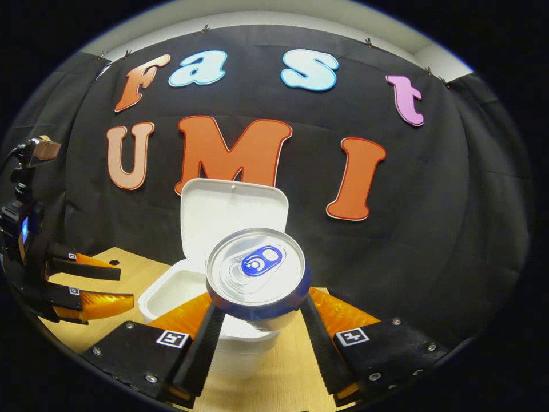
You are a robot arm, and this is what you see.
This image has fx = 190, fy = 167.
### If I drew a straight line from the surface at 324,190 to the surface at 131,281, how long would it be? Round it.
76 cm

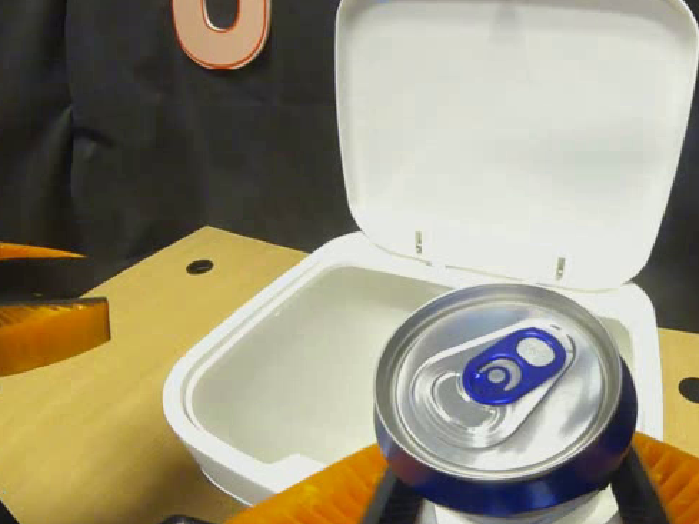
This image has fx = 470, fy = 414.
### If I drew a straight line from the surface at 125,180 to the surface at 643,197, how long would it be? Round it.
89 cm

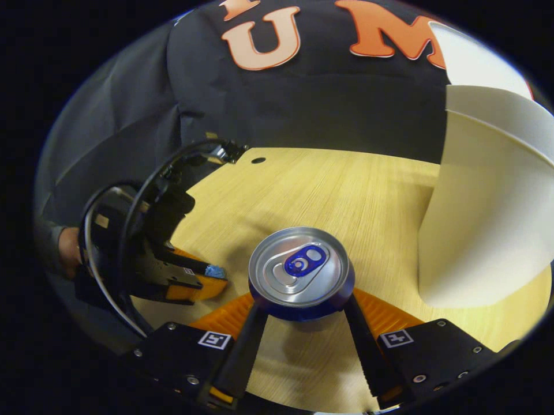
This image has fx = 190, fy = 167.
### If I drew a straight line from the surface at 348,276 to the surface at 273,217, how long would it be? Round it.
30 cm

